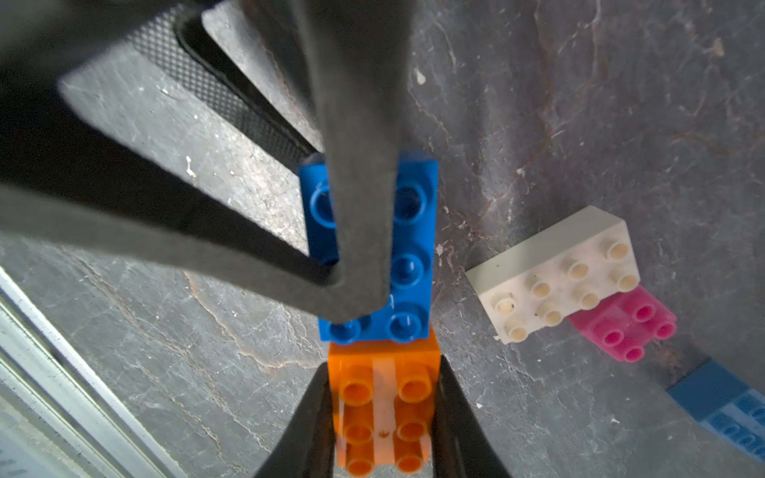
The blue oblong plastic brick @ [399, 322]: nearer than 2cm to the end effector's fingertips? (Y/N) N
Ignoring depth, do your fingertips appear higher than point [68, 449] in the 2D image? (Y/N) Y
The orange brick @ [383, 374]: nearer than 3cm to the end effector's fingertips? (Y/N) Y
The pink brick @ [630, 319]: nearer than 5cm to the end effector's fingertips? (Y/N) N
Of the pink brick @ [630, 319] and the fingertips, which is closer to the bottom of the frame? the fingertips
